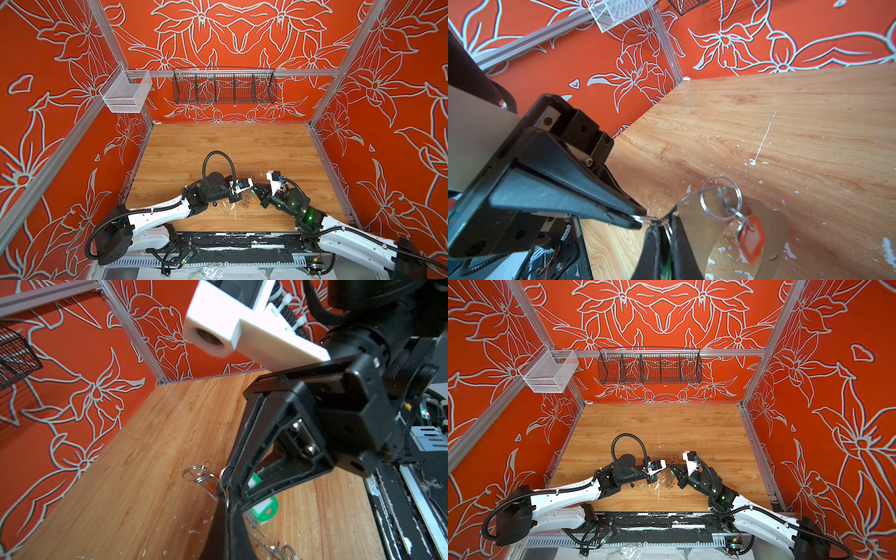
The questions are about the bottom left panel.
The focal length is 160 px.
Prompt: How far in the gripper's pointing direction does the green key near (x=264, y=509) lie beyond the fingertips?
Response: That'd be 1.6 cm.

Prompt: For the fingers to point straight at the green key near (x=264, y=509), how much horizontal and vertical travel is needed?
Response: Go 2.9 cm right and 2.9 cm down.

